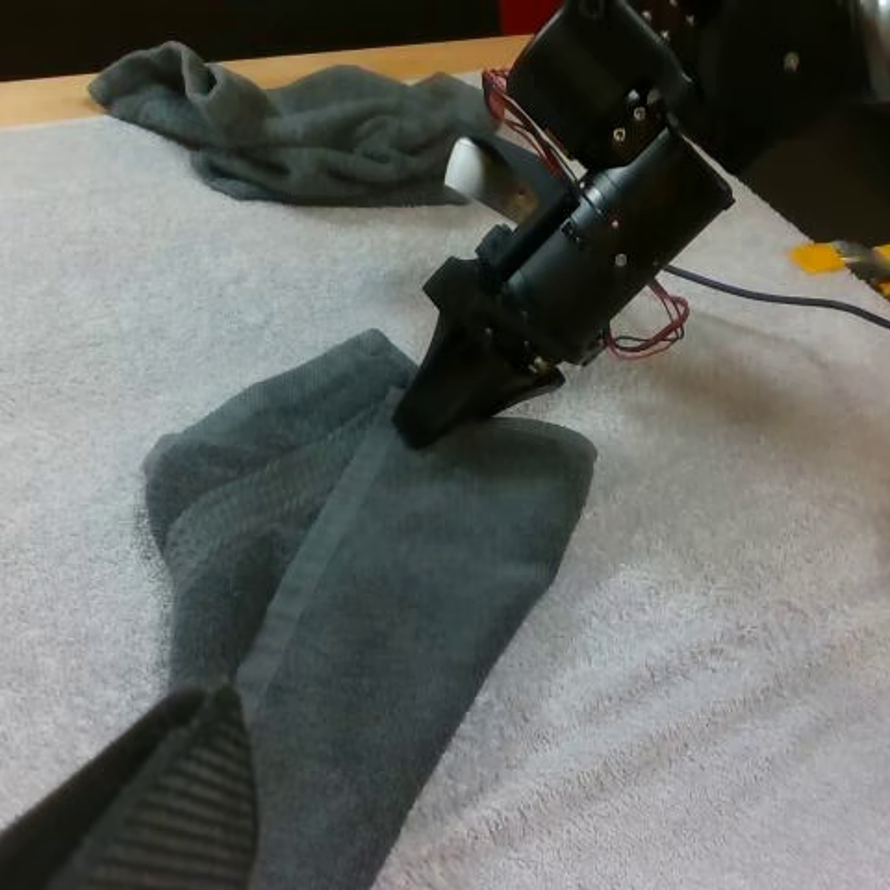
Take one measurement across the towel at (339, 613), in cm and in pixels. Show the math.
Real span ≈ 16.7 cm
Edge pixels: (146, 498), (473, 693)
Apparent span = √((473 - 146)² + (693 - 498)²) = 381 px
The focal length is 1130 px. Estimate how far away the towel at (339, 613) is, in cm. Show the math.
Depth = focal length × real span / apparent span = 1130 × 16.7 / 381 = 49.5 cm
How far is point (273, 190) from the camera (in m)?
0.686
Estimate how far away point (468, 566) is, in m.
0.515
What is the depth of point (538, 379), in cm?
52.2
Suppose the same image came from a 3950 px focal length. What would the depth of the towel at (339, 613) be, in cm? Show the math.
Depth = focal length × real span / apparent span = 3950 × 16.7 / 381 = 173.1 cm
